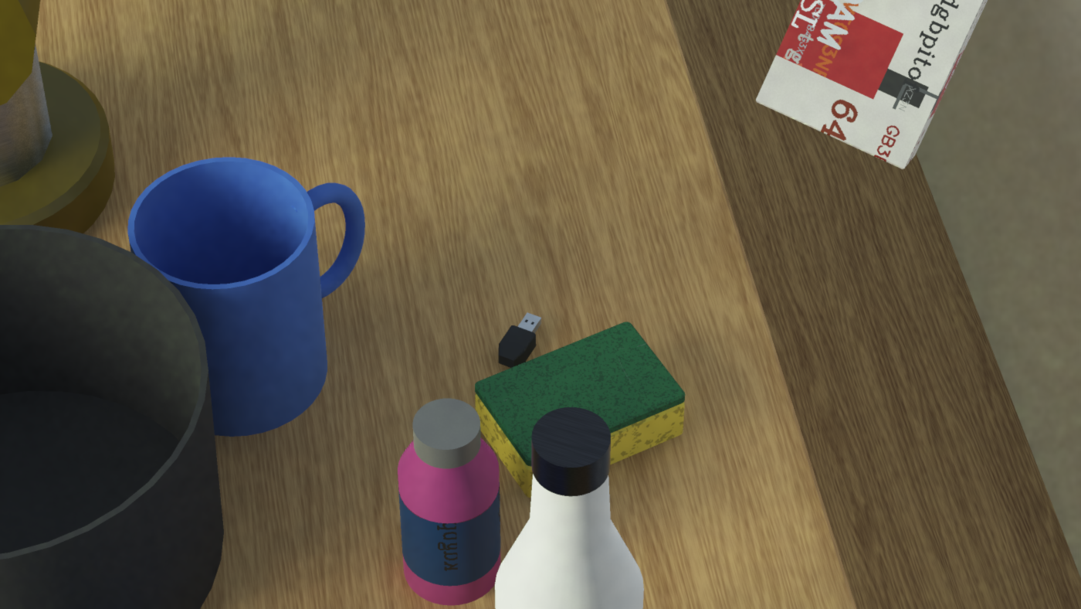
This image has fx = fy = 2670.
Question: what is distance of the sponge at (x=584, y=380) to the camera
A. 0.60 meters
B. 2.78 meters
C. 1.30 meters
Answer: C

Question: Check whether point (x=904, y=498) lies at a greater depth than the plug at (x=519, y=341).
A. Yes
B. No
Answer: A

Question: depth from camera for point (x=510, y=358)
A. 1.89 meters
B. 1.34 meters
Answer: B

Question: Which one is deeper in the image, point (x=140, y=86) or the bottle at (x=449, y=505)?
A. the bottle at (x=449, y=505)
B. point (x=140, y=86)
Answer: B

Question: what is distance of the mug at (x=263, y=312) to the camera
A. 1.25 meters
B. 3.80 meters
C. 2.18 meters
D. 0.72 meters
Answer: A

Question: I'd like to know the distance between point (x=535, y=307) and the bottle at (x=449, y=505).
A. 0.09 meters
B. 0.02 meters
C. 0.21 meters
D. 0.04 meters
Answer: C

